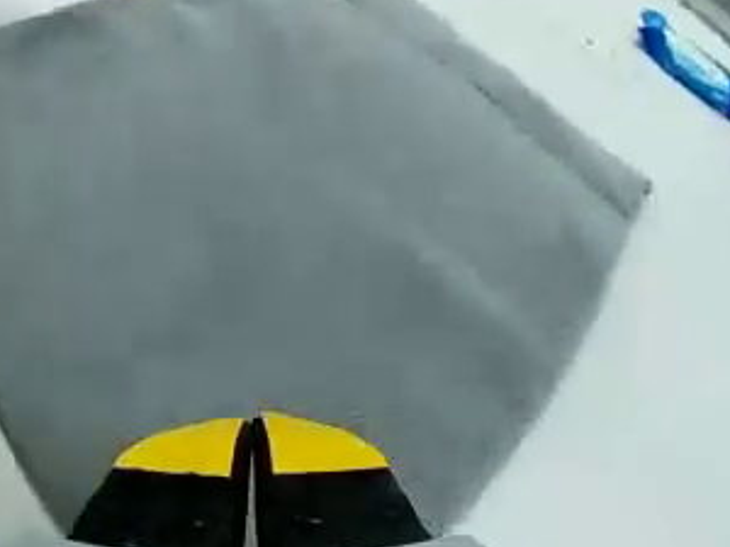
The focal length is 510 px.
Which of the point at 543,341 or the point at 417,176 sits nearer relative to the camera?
the point at 543,341

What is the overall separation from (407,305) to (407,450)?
0.198ft

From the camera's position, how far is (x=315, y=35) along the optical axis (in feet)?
0.992

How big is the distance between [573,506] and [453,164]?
0.589ft

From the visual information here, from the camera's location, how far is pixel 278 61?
0.273m

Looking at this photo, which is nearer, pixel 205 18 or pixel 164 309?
pixel 164 309

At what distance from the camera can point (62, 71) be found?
0.727ft

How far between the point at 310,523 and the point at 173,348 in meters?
0.112

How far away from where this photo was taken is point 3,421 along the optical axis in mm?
134

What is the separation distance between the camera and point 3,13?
0.778 feet

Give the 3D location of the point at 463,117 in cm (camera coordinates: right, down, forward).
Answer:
(6.2, -9.0, 29.7)

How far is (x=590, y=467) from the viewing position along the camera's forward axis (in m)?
0.199

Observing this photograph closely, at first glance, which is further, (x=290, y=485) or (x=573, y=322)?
(x=573, y=322)

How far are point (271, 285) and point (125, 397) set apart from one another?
0.070m

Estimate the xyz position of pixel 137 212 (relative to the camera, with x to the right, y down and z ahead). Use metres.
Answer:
(-0.091, -0.023, 0.192)

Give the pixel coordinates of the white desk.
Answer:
(697,424)

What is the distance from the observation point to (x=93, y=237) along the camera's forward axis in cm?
18.0

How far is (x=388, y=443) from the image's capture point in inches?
7.00
